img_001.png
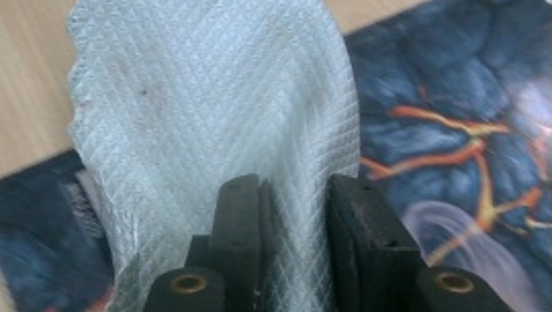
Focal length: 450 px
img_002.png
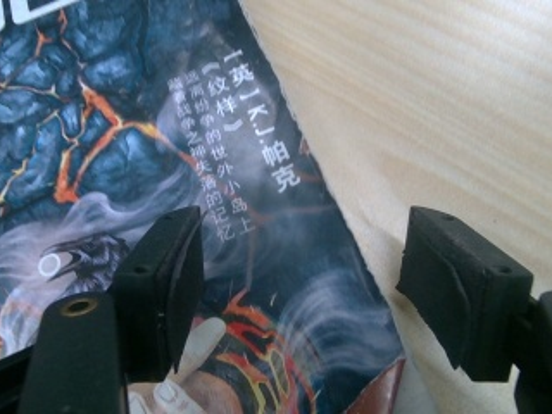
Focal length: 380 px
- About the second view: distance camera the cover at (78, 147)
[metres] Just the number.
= 0.130
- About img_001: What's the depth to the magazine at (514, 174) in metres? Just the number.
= 0.140
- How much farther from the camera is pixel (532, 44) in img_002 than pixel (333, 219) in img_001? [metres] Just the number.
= 0.052
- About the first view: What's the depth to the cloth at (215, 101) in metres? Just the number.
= 0.105
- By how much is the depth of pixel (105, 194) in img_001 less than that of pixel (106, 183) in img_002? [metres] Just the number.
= 0.032
